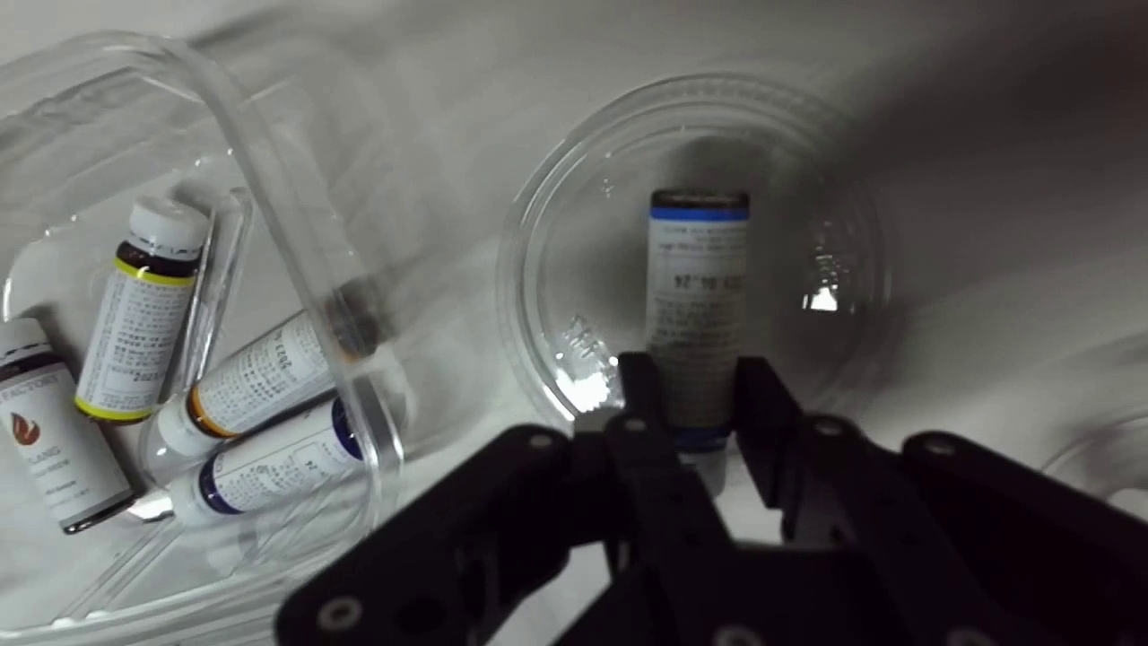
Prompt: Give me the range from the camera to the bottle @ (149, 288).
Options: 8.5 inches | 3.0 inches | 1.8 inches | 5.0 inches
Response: 8.5 inches

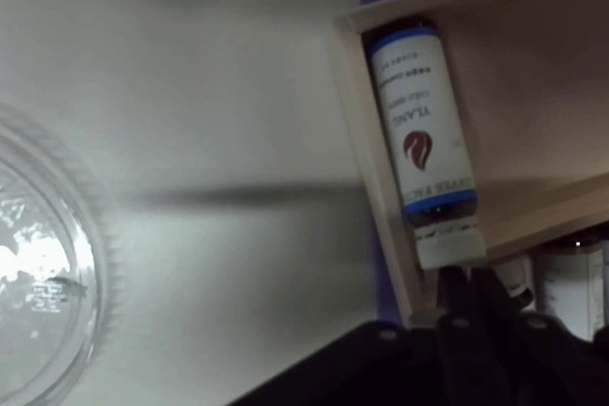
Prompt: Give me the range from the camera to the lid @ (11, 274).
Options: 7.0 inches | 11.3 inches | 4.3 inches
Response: 7.0 inches

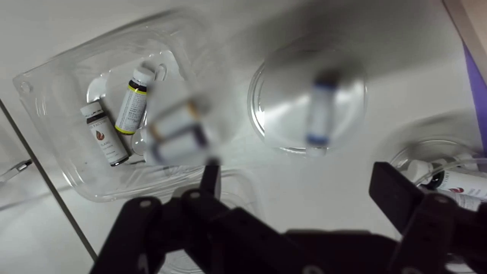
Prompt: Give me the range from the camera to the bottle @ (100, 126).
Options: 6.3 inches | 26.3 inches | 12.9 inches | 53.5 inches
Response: 12.9 inches

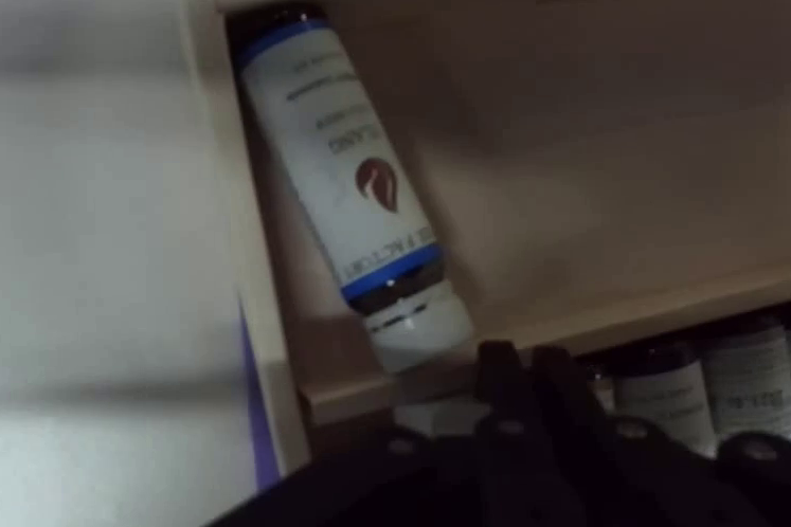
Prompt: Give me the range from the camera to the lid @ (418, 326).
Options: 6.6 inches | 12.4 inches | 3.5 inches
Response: 6.6 inches

